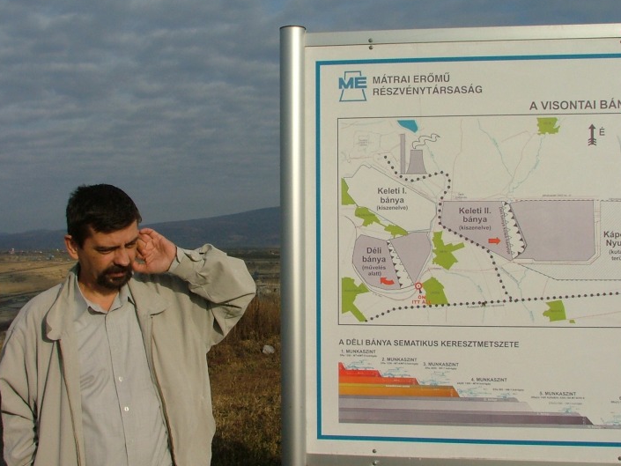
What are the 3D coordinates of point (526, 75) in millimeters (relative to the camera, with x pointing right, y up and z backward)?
(957, 699, -2934)

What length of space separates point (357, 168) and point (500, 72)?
30.2 inches

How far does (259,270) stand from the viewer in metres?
16.3

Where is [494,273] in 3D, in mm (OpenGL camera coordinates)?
(815, -179, -2943)

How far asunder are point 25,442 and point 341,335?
5.01 ft

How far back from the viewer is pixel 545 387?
9.60ft

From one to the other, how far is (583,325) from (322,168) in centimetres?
134

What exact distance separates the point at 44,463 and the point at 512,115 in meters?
2.62

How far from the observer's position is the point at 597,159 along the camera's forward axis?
9.54 feet

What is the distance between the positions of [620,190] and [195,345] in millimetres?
2193

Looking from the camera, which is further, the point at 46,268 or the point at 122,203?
the point at 46,268

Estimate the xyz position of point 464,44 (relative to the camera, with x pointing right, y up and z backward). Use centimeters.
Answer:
(69, 85, -298)

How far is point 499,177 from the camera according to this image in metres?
2.95

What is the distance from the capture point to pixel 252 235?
21.4 metres

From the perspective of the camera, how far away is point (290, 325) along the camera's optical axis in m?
3.01

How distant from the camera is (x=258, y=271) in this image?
53.4 feet

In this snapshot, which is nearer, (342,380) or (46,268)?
(342,380)

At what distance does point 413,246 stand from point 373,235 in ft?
0.62

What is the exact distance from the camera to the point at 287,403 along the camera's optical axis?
120 inches

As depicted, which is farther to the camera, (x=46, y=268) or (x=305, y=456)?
(x=46, y=268)

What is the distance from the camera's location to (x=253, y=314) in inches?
444
